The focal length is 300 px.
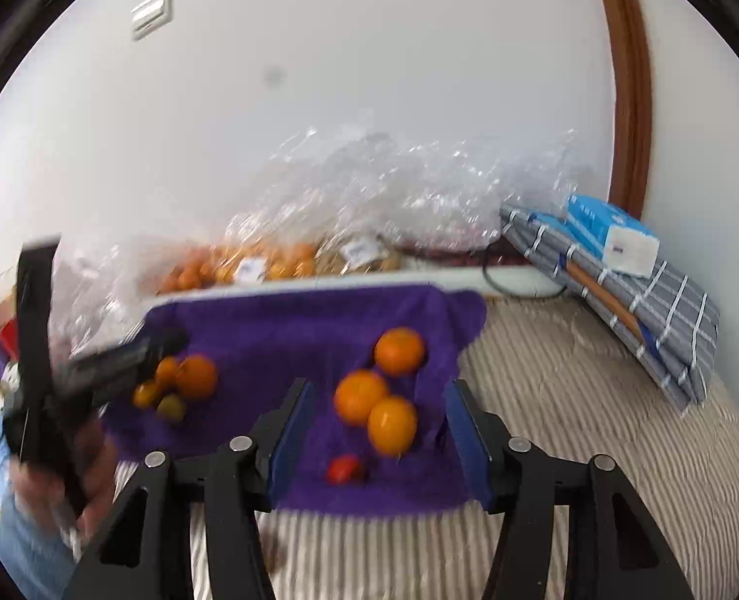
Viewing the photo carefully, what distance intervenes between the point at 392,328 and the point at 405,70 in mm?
358

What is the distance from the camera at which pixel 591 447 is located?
0.167m

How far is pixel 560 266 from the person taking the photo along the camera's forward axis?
0.269m

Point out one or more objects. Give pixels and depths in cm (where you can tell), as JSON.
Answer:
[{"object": "striped bed cover", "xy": [595, 417], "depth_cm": 18.6}, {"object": "folded grey checked cloth", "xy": [644, 309]}, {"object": "small red fruit", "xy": [343, 468], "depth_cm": 16.9}]

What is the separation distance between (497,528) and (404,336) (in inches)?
6.59

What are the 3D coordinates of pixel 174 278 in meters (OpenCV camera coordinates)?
(-0.300, -0.034, 0.395)

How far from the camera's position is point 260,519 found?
0.532ft

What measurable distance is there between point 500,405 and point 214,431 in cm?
24.4

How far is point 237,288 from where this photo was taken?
35.1 centimetres

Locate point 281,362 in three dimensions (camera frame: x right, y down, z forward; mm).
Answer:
(-85, 60, 279)

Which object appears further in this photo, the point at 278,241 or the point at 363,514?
the point at 278,241

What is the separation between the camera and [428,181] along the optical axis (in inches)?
14.92

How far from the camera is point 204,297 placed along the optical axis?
0.336 m

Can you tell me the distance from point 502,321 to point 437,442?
16.6 cm

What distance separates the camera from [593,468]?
0.057 metres

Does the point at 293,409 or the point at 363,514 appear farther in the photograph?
the point at 363,514

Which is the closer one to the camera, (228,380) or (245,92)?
(228,380)

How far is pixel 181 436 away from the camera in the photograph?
0.216 meters
